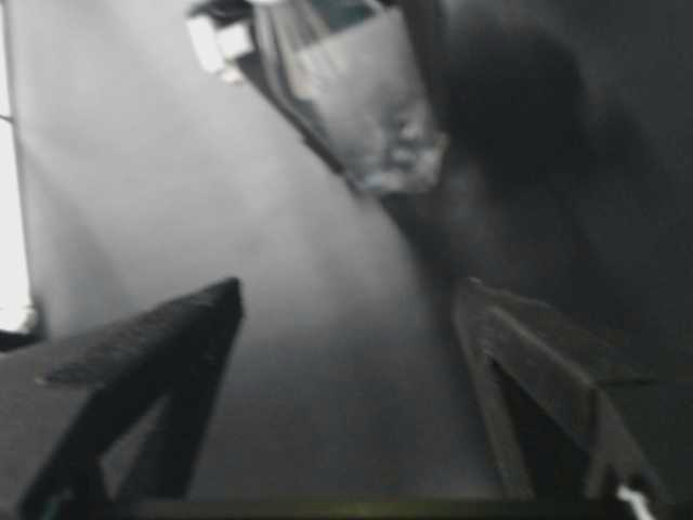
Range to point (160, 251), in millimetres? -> Maybe 501 millimetres.
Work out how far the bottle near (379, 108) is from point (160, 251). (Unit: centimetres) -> About 22.3 centimetres apart.
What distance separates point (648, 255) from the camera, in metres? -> Close to 0.377 metres.
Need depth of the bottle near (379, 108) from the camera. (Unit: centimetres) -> Approximately 34.9 centimetres.
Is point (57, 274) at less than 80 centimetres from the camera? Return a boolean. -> True
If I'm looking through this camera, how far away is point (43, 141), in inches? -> The camera is 22.8 inches from point (43, 141).
